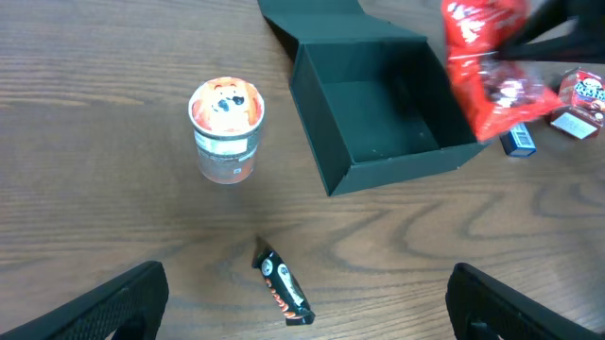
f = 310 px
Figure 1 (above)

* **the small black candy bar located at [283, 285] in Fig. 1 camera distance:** 29 centimetres
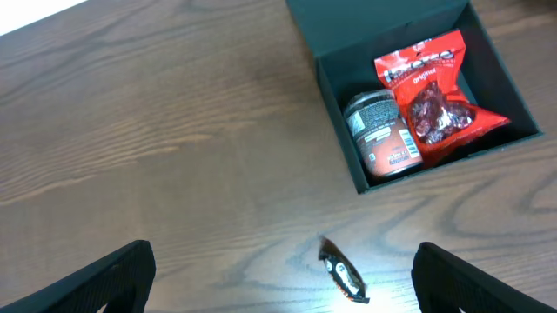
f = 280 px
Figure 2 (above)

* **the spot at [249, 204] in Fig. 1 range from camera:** 35 centimetres
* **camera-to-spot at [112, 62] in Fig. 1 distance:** 40 centimetres
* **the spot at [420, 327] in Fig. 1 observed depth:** 33 centimetres
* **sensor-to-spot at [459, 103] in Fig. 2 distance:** 36 centimetres
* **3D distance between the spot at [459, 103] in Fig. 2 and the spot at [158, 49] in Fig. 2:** 48 centimetres
